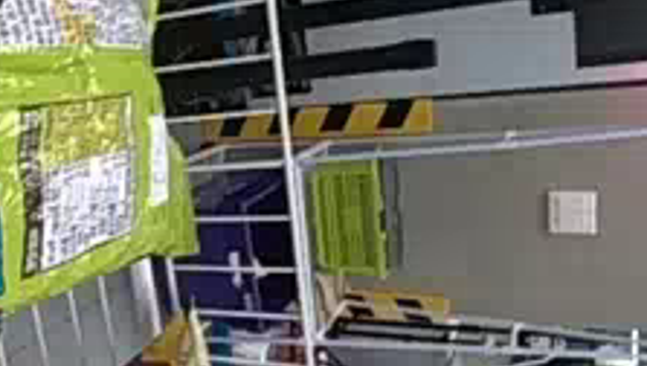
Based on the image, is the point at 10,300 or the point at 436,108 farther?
the point at 436,108

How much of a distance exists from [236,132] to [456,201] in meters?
0.835

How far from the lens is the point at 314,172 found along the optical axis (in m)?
1.790

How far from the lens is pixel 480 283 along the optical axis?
2.048 m

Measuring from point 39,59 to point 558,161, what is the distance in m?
1.862

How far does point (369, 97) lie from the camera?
2.063m

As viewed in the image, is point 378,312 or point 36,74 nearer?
point 36,74

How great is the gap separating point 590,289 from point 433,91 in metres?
0.732

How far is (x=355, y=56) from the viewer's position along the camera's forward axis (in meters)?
1.501

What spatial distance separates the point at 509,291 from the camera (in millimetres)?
2022

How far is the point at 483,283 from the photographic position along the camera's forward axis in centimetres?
204.5

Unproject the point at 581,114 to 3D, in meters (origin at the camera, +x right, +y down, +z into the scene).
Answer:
(0.720, -0.195, 1.861)

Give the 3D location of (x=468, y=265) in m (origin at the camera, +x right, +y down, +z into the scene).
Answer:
(0.445, 0.257, 2.048)

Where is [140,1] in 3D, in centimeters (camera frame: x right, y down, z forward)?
(-8.4, -8.3, 27.6)

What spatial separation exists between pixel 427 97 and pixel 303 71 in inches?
23.11

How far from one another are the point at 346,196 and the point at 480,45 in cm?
61.4

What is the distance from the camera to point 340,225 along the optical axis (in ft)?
5.915

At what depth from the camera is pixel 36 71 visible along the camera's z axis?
0.196m

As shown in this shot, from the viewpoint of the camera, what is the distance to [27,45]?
0.638 ft

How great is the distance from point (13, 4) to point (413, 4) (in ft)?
3.422

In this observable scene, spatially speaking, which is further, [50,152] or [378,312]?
[378,312]
